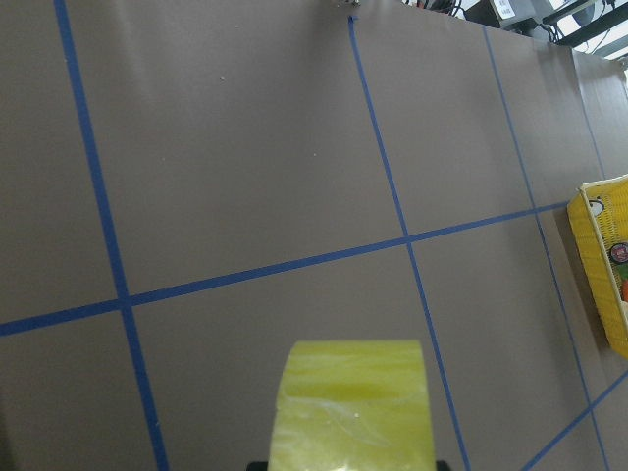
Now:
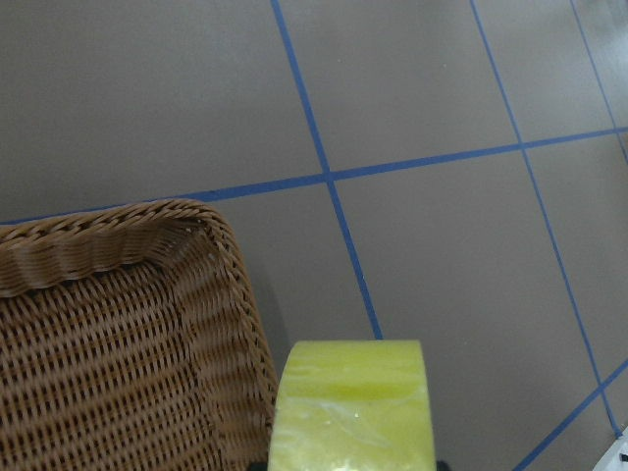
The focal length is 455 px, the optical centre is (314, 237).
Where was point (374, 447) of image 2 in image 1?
moved
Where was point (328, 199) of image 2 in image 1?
[119, 330]
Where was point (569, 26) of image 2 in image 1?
[490, 98]
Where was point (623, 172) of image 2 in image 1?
[540, 256]
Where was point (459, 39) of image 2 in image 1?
[339, 124]
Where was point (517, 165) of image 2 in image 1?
[399, 262]
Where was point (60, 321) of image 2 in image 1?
out of view
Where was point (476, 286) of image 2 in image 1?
hidden
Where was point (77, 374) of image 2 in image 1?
out of view
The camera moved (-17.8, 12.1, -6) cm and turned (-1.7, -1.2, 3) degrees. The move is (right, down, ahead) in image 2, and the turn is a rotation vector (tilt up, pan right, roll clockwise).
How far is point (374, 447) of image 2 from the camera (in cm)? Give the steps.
Same point in image 1: it moved, so can't triangulate
Depth by eye ≈ 13.2 cm
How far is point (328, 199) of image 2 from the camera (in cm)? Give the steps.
Same point in image 1: (119, 330)
Lens distortion: small
Without the rotation = (119, 330) rotated by (1.7, 1.2, -3) degrees = (136, 325)
Disparity in x = 136 - 328 = -192 px
Pixels from centre = 136 - 314 = -178 px
Depth = (focal length · move right - pixels from centre · move ahead) / disparity = (455 · (-17.8) - (-178) · (-6)) / (-192) = (-8099 - 1068) / (-192) = -9167 / (-192) = 47.7 cm
